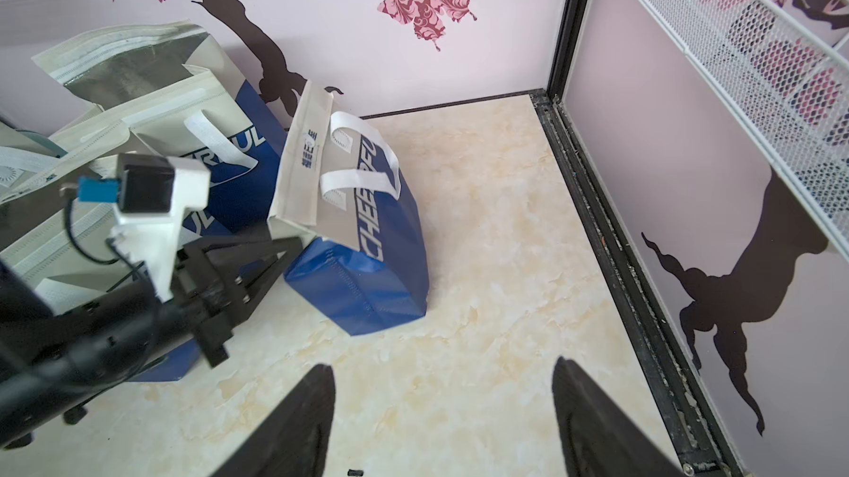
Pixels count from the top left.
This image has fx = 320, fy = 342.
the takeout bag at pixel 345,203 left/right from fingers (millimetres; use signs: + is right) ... -99
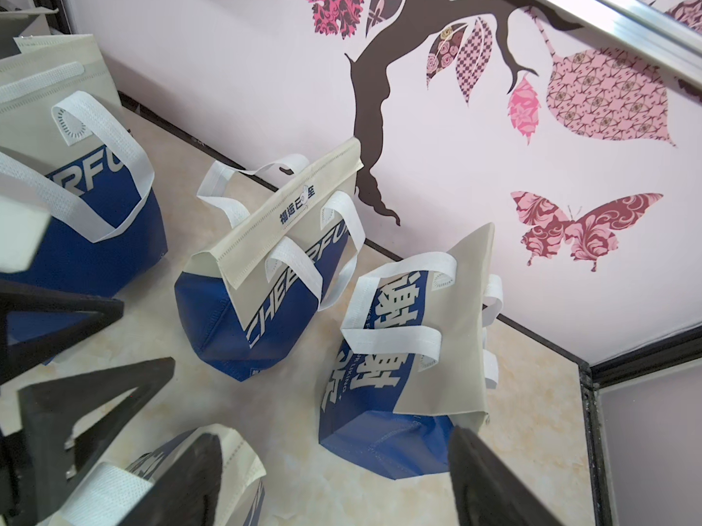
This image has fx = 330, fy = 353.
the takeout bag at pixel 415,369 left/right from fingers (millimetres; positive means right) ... 72
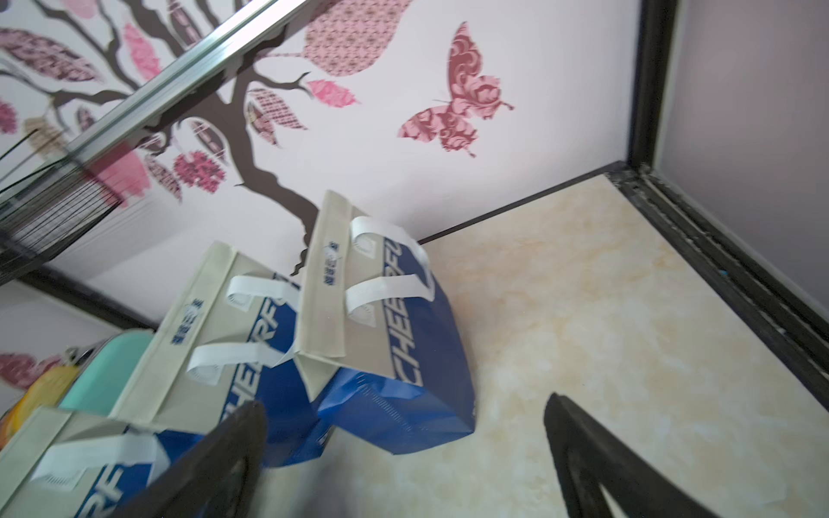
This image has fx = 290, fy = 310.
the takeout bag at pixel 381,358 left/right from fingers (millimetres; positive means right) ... -21
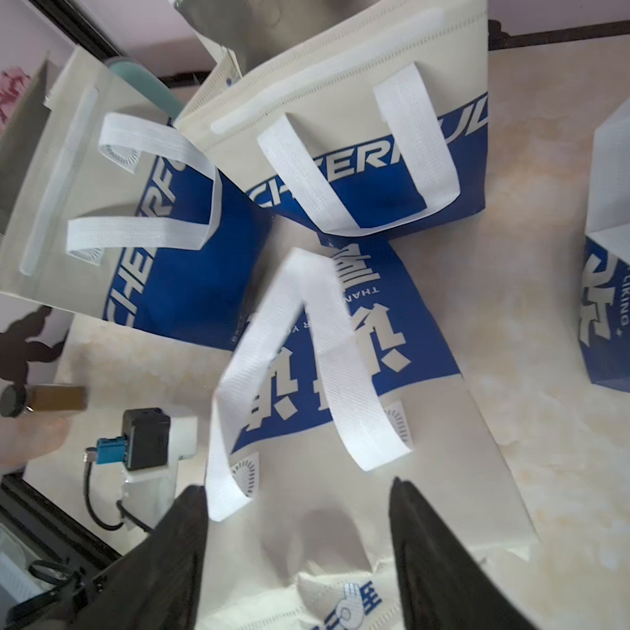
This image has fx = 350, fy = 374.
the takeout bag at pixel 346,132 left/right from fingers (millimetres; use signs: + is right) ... 33
